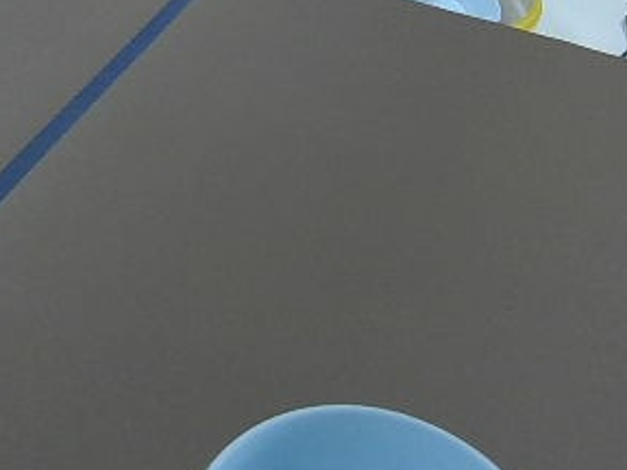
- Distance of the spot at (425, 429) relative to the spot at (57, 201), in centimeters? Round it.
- 22 cm.
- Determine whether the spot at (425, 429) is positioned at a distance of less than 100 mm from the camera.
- No.
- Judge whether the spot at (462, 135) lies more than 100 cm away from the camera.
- No.
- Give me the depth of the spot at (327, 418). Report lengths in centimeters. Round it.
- 23 cm.
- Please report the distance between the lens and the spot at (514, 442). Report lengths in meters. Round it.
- 0.35 m.
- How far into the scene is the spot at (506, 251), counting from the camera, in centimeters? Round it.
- 43 cm.
